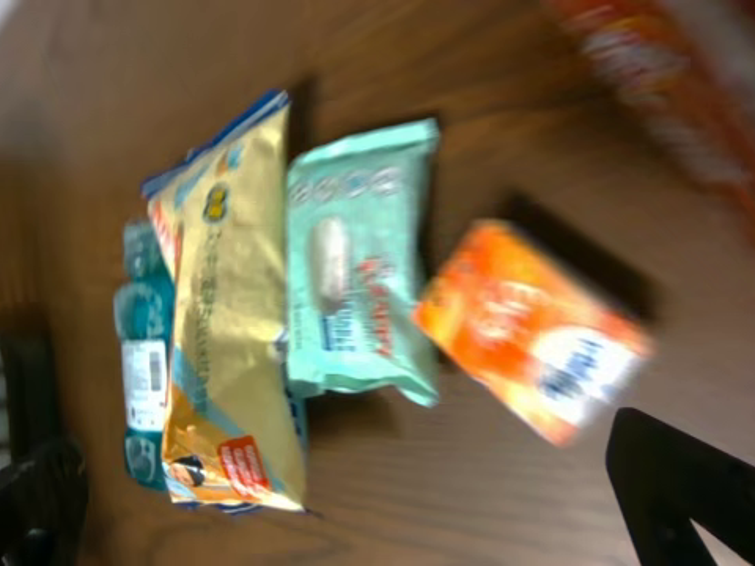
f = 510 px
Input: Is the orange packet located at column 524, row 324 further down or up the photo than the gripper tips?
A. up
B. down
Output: A
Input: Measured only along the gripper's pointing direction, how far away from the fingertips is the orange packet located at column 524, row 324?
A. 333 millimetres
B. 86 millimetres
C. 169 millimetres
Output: B
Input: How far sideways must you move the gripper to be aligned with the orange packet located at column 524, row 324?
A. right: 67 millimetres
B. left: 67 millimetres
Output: A
